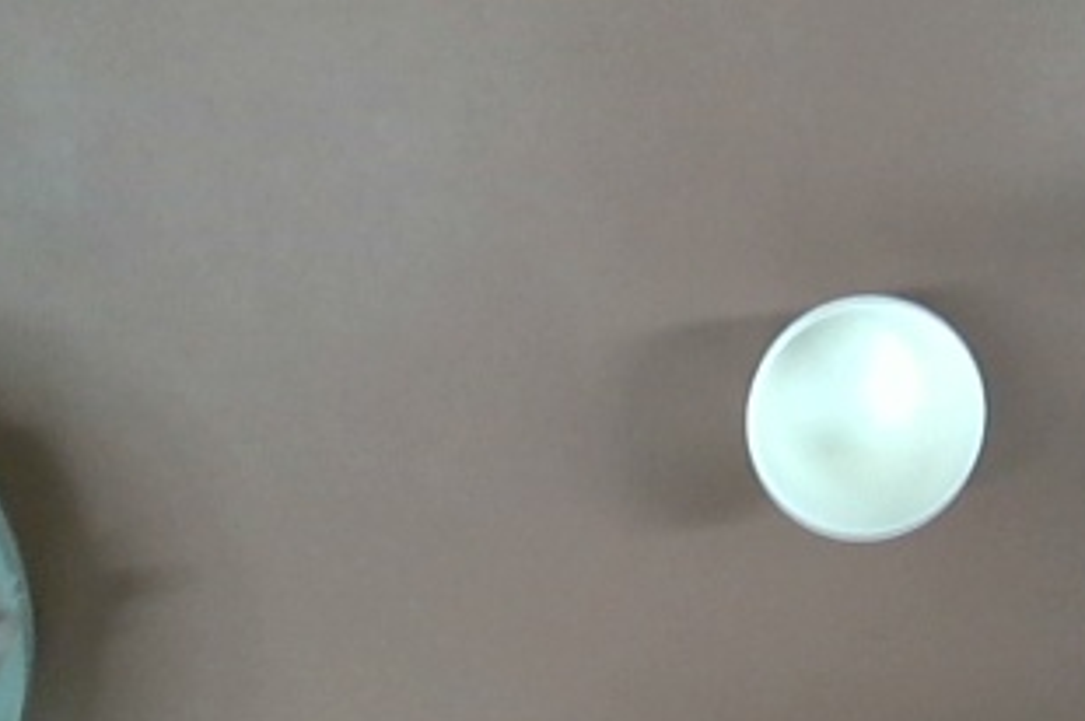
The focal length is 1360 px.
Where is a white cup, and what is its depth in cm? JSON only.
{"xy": [866, 407], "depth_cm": 49.0}
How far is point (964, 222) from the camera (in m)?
0.51
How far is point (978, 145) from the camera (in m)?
0.51
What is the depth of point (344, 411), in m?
0.51
